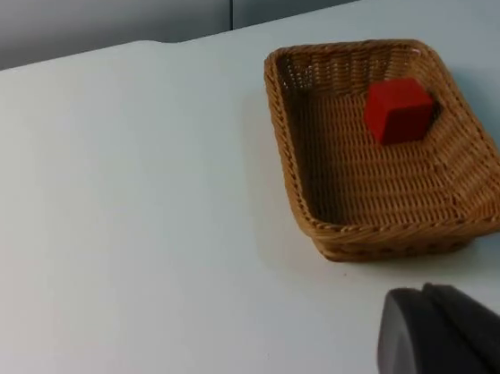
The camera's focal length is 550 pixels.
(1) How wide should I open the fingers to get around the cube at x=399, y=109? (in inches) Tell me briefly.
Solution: Roughly 3.0 inches.
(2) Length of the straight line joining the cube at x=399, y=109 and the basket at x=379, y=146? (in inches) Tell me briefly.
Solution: Roughly 1.9 inches.
